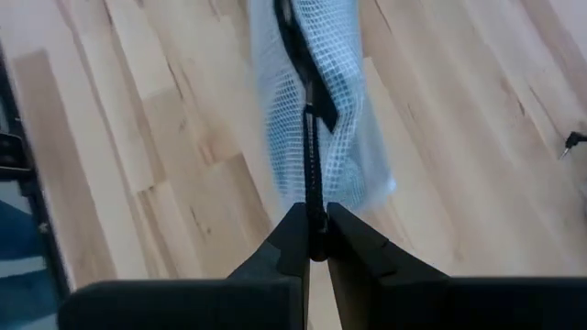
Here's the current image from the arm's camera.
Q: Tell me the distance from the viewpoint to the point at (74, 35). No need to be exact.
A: 36 cm.
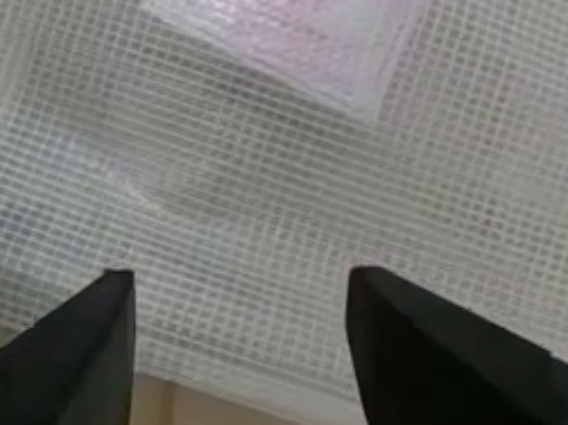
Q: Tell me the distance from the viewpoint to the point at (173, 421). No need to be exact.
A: 18 cm.
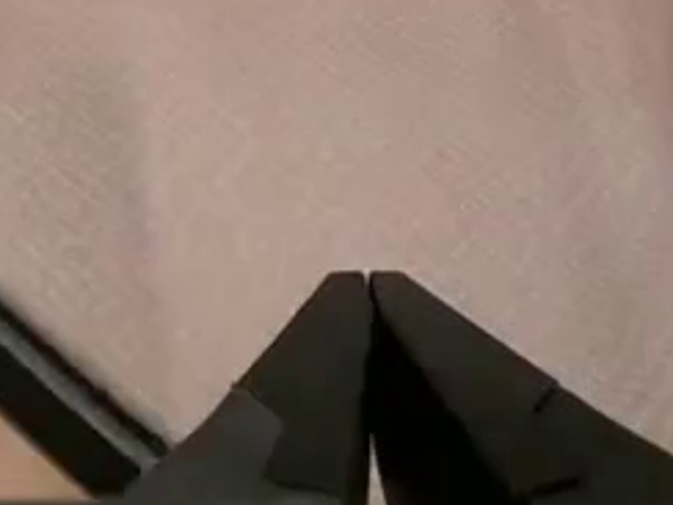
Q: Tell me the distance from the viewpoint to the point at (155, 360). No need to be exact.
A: 17 cm.
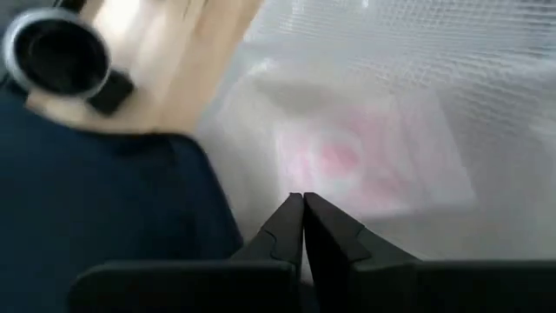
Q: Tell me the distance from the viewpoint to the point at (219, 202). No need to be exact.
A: 18 cm.
